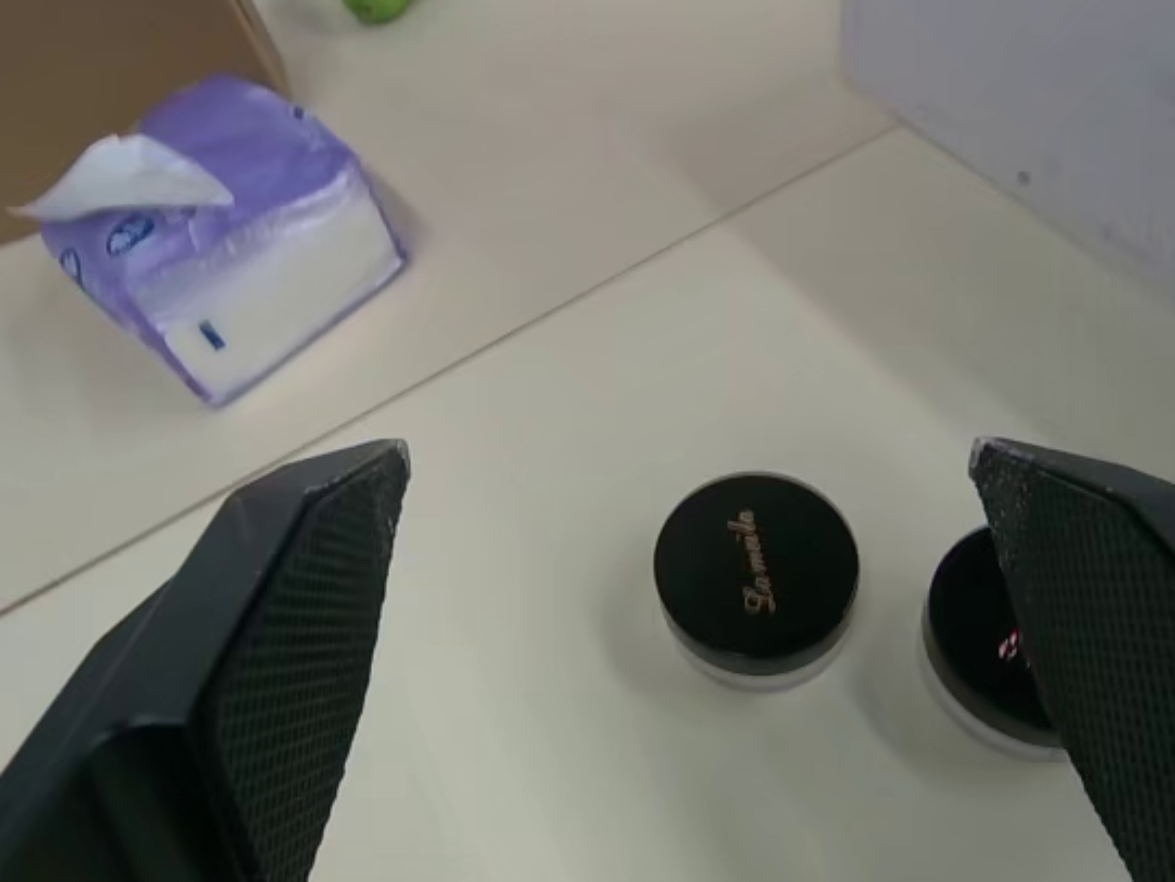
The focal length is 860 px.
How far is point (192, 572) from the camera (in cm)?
6.5
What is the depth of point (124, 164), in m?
0.27
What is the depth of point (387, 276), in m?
0.34
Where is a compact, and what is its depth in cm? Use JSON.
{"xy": [756, 565], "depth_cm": 21.5}
